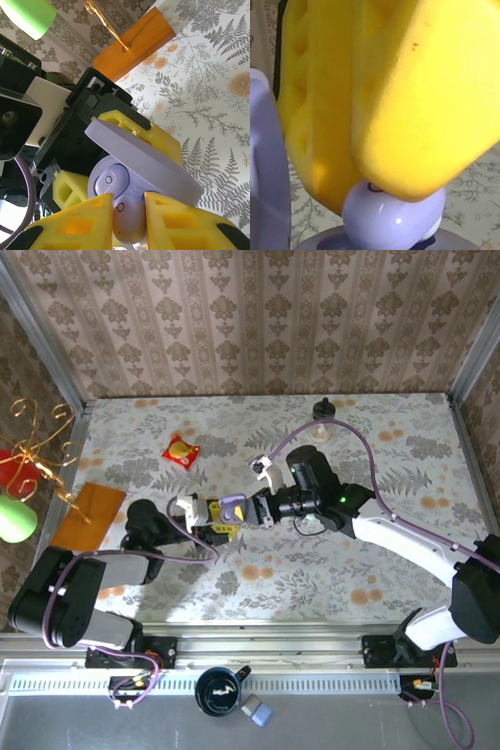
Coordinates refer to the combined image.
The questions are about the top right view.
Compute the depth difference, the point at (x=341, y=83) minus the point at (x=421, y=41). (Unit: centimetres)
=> 3.1 centimetres
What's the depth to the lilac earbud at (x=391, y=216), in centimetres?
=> 7.7 centimetres
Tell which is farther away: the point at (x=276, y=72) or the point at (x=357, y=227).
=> the point at (x=276, y=72)
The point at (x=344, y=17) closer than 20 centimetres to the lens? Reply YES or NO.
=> YES
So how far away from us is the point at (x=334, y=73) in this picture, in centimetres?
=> 9.7 centimetres
